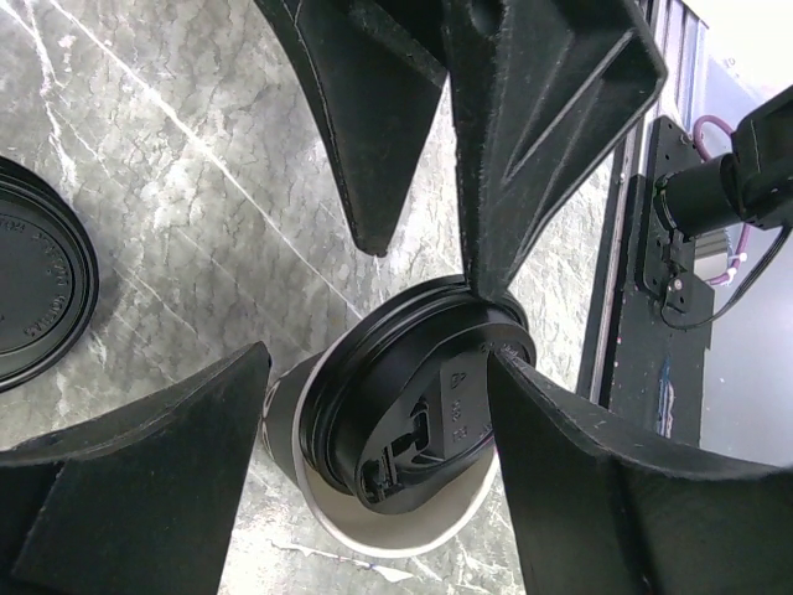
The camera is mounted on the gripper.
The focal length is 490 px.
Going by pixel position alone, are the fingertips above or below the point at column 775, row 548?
In the image, the fingertips are above the point at column 775, row 548.
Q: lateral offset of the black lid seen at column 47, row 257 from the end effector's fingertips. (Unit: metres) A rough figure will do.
It's 0.14 m to the left.
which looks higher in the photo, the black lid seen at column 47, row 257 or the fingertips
In the photo, the black lid seen at column 47, row 257 appears higher than the fingertips.
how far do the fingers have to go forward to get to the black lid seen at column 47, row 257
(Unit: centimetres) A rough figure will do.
That'd be 6 cm.
